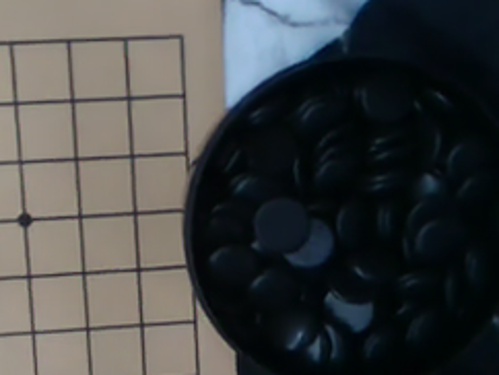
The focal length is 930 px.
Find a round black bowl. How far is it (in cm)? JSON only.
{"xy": [357, 200], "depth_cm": 35.1}
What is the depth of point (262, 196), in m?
0.347
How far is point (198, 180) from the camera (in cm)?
33.6
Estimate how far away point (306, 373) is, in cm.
35.8
